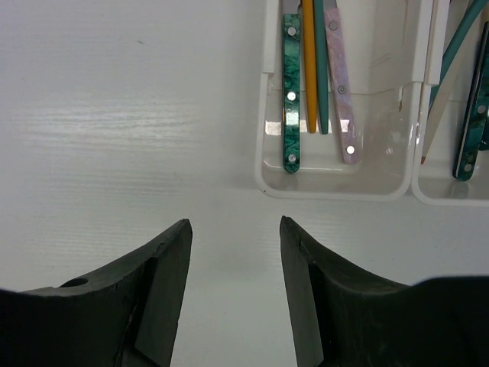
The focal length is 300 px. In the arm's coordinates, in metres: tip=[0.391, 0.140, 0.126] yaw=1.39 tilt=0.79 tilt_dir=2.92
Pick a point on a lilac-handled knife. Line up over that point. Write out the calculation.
Lilac-handled knife: at (340, 83)
Where the gripper would land: (236, 199)
Offset right in the picture: about 0.081 m
Offset up in the picture: about 0.088 m
Picture right, in the arm's axes = (cos(yaw), sin(yaw)) = (cos(1.39), sin(1.39)) = (0.180, 0.984)
Picture up, in the arm's axes = (-sin(yaw), cos(yaw)) = (-0.984, 0.180)
Move = offset right * picture right + offset up * picture up = 0.081 * (0.180, 0.984) + 0.088 * (-0.984, 0.180) = (-0.072, 0.096) m
Goal = tip + move = (0.391, 0.140) + (-0.072, 0.096) = (0.319, 0.236) m
Distance to move = sqrt((-0.072)^2 + 0.096^2) = 0.120 m
Already lined up (within 0.02 m)? 0.120 >= 0.02, so no
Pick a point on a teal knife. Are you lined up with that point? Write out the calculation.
Teal knife: at (291, 30)
Where the gripper would land: (236, 199)
Offset right in the picture: about 0.042 m
Offset up in the picture: about 0.125 m
Picture right, in the arm's axes = (cos(yaw), sin(yaw)) = (cos(1.39), sin(1.39)) = (0.180, 0.984)
Picture up, in the arm's axes = (-sin(yaw), cos(yaw)) = (-0.984, 0.180)
Move = offset right * picture right + offset up * picture up = 0.042 * (0.180, 0.984) + 0.125 * (-0.984, 0.180) = (-0.115, 0.064) m
Goal = tip + move = (0.391, 0.140) + (-0.115, 0.064) = (0.276, 0.204) m
Distance to move = sqrt((-0.115)^2 + 0.064^2) = 0.132 m
Lined up (within 0.02 m)? 0.132 >= 0.02, so no
